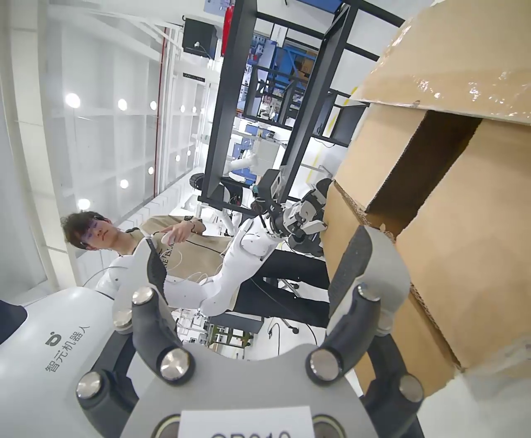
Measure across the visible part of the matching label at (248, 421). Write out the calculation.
Physical span ≈ 3.1 cm
Endpoints: (180, 421), (312, 421)
Apparent span = 312 - 180 = 132 px
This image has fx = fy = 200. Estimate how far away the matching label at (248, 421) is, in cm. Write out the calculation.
Depth = focal length × physical span / apparent span = 200 × 3.1 / 132 = 4.7 cm
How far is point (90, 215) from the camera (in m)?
0.940
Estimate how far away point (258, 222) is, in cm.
51.9
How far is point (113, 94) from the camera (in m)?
3.765
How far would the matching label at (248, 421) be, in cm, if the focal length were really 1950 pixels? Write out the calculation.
Depth = focal length × physical span / apparent span = 1950 × 3.1 / 132 = 45.8 cm
